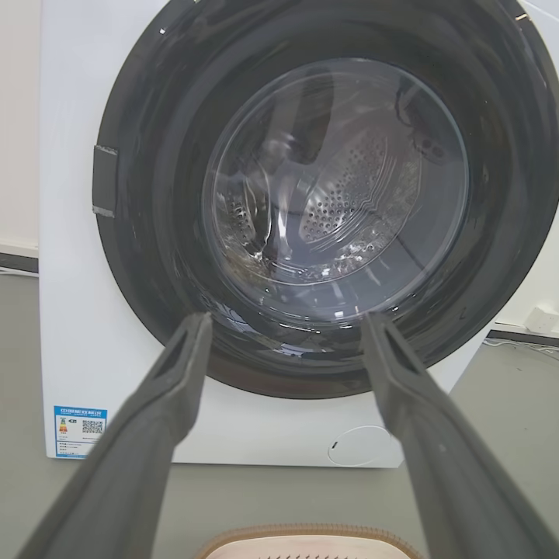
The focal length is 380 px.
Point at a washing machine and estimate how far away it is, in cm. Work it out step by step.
Pixel: (318, 156)
Edges: (39, 233), (546, 233)
Apparent span = 546 - 39 = 507 px
Actual span: about 54.7 cm
Distance from the camera = focal length * actual span / apparent span = 380 * 54.7 / 507 = 41.0 cm
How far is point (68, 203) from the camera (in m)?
0.37
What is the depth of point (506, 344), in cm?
124.3
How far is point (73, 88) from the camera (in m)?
0.32
